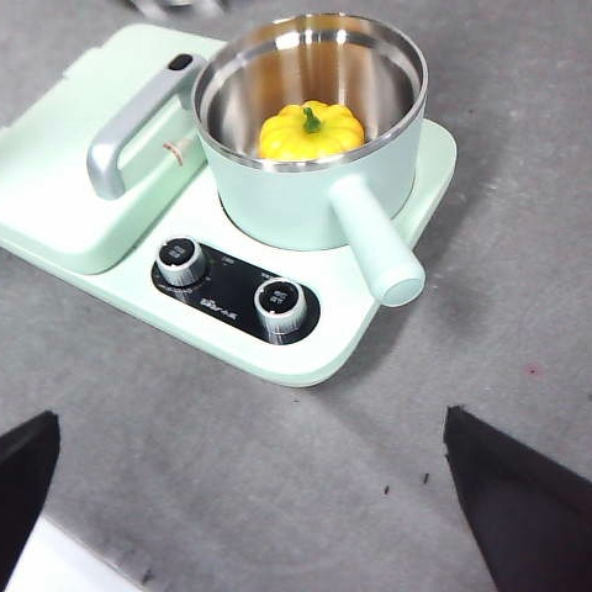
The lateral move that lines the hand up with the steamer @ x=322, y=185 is 44 mm to the right.
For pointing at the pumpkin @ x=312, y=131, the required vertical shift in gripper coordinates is up.
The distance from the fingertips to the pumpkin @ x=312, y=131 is 293 mm.
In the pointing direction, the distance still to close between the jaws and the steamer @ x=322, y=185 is 243 mm.
